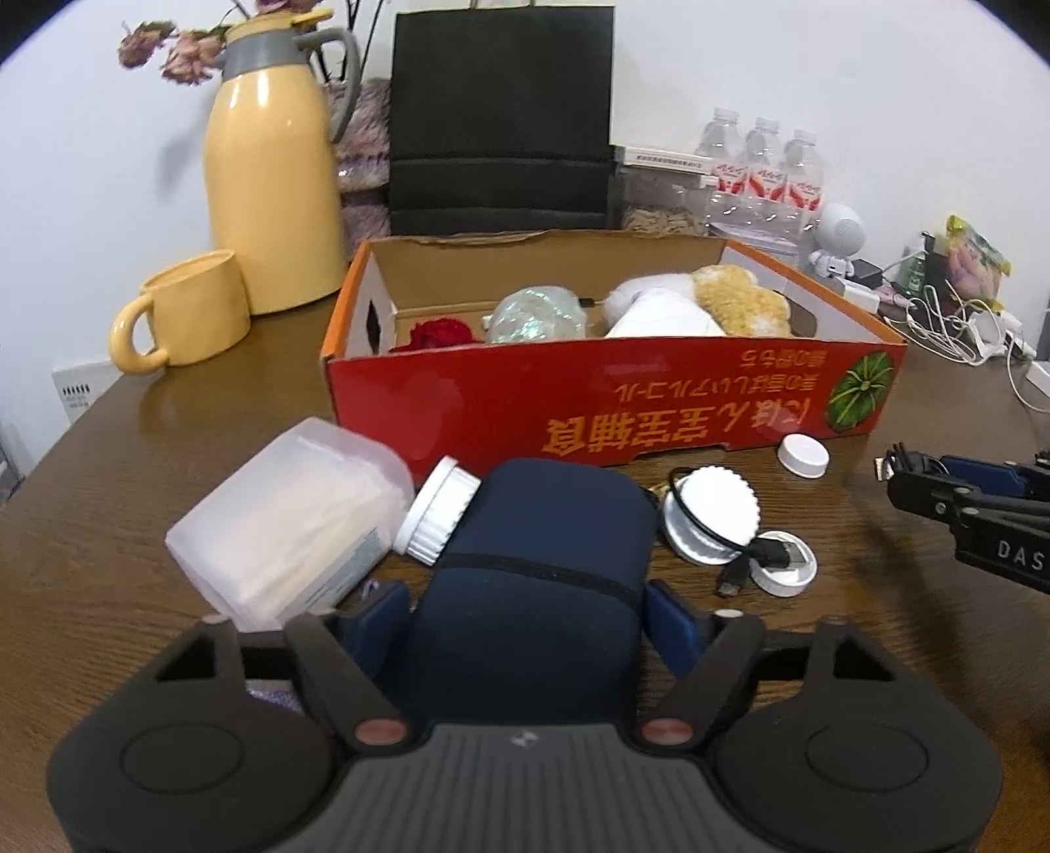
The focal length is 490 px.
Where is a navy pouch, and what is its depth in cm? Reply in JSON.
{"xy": [526, 623], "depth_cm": 12.8}
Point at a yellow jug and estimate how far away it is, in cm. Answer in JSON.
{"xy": [268, 140], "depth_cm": 30.9}
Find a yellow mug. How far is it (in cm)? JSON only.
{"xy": [195, 306], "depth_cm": 31.1}
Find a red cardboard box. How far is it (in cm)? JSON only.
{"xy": [596, 401], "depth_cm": 20.4}
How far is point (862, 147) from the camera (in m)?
0.476
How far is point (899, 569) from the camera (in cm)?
18.4
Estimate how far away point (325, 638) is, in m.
0.084
